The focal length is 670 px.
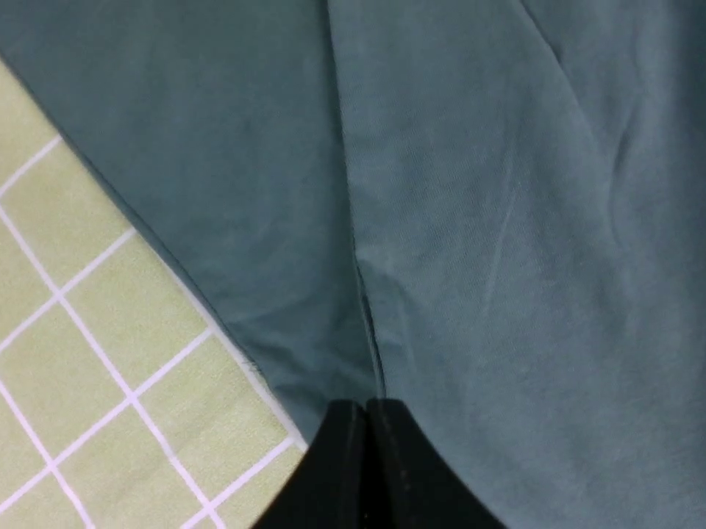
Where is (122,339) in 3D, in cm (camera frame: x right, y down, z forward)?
(-8.5, 2.8, 24.4)

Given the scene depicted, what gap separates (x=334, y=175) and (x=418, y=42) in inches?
2.09

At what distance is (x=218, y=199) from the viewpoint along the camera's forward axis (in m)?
0.241

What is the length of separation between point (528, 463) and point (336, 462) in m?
0.136

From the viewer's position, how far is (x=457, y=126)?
224mm

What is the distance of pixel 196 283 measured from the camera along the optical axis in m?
0.239

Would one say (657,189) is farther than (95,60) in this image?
No

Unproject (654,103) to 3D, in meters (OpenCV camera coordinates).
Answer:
(0.093, -0.050, 0.211)

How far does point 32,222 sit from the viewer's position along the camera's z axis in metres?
0.257

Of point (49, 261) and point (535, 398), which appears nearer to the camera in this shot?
point (535, 398)

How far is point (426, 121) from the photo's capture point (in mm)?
226

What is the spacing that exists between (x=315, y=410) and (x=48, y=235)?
124 mm

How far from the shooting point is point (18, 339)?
25.2 cm

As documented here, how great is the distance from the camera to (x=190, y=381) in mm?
237

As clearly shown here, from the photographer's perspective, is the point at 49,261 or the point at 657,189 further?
the point at 49,261

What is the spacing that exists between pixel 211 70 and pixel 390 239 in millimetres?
94

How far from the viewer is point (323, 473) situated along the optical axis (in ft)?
0.287

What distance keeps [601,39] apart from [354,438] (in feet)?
0.565

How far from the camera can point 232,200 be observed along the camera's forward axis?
240 mm

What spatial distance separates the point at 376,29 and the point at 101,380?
0.525ft

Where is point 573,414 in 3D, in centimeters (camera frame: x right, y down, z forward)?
(6.8, 4.7, 20.7)
